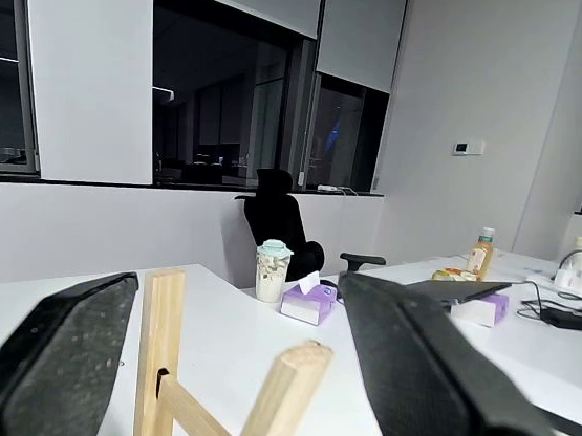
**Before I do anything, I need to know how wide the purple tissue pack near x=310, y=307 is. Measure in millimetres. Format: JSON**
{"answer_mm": 76}

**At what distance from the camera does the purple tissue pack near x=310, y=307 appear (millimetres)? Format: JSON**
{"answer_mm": 724}

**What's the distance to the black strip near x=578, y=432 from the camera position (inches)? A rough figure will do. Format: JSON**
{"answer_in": 18}

